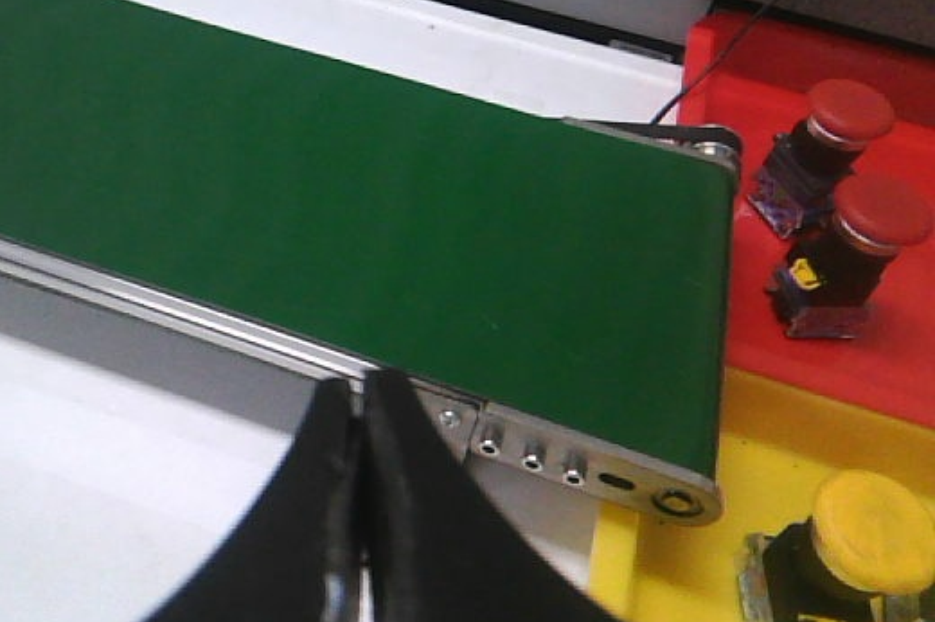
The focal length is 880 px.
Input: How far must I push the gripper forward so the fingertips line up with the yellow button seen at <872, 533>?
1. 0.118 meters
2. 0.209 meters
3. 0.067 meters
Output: 1
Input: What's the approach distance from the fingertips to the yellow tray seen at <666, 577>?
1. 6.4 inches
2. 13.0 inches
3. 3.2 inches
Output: 1
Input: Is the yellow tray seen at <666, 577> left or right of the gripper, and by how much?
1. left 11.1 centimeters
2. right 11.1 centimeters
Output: 2
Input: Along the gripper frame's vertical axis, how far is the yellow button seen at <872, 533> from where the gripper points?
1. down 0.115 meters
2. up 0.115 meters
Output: 1
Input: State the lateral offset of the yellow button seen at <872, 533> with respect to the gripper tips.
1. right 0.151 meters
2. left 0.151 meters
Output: 1
